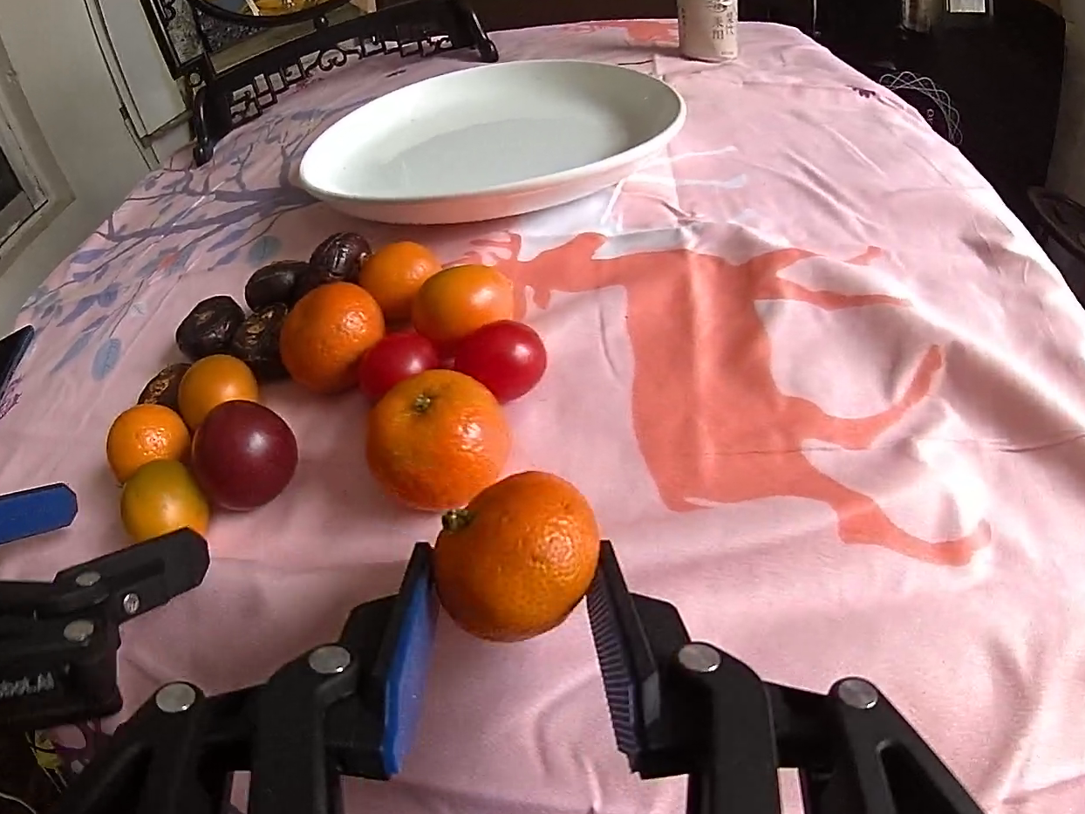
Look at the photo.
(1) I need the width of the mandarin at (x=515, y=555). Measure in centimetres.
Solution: Probably around 3.7 cm.
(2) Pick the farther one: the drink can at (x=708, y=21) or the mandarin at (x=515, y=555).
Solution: Probably the drink can.
